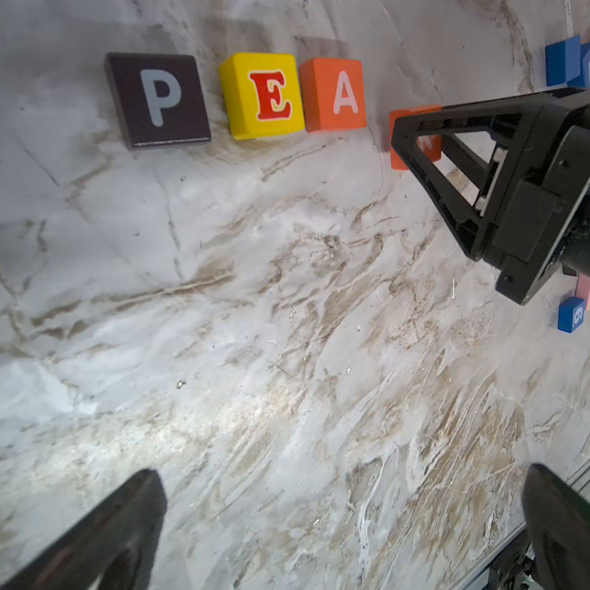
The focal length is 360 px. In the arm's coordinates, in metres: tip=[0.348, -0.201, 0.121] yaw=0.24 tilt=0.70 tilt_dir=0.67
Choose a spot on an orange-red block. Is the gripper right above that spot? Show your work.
Orange-red block: pixel (329, 76)
Spot straight below the gripper: (211, 355)
Gap right in the picture ≈ 0.057 m
Gap up in the picture ≈ 0.123 m
Picture right, in the arm's axes = (cos(yaw), sin(yaw)) = (cos(0.24), sin(0.24)) = (0.971, 0.238)
Picture up, in the arm's axes = (-sin(yaw), cos(yaw)) = (-0.238, 0.971)
Move = gap right × picture right + gap up × picture up = 0.057 × (0.971, 0.238) + 0.123 × (-0.238, 0.971) = (0.026, 0.133) m
New position = tip + move = (0.348, -0.201) + (0.026, 0.133) = (0.374, -0.068) m
Distance to move = √(0.026² + 0.133²) = 0.136 m
Lined up (within 0.02 m)? 0.136 ≥ 0.02, so no
